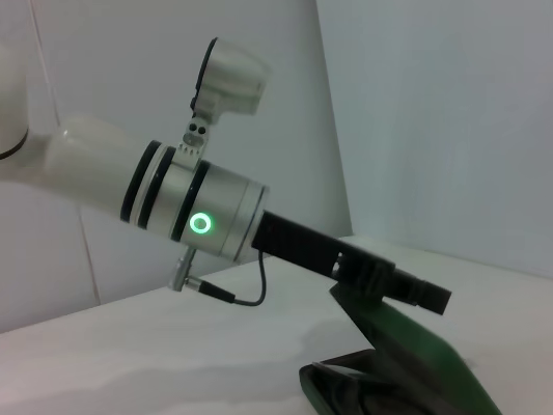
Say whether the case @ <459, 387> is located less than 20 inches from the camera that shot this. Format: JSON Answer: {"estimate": true}
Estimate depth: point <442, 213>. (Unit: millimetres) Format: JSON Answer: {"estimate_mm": 700}
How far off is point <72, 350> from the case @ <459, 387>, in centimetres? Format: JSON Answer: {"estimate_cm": 42.1}
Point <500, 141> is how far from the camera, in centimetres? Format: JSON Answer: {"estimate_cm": 59.0}
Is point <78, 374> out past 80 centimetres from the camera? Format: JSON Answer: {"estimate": false}
